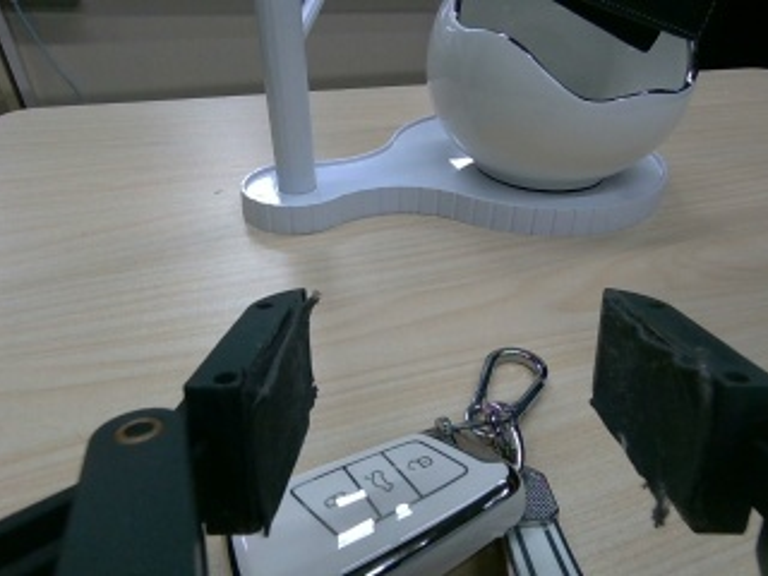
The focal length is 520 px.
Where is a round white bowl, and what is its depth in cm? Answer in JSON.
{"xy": [560, 102], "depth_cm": 22.3}
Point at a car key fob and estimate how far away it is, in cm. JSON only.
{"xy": [397, 510], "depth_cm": 11.1}
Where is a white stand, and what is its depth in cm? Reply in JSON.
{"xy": [414, 176], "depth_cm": 28.2}
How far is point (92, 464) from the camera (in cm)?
5.9
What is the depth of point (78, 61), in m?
1.262
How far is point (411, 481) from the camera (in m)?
0.118
